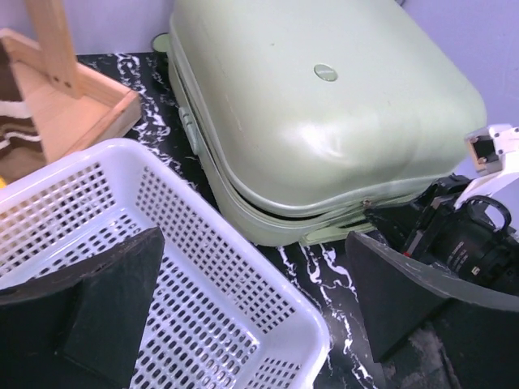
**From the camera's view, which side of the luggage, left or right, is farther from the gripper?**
right

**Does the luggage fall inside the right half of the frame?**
yes

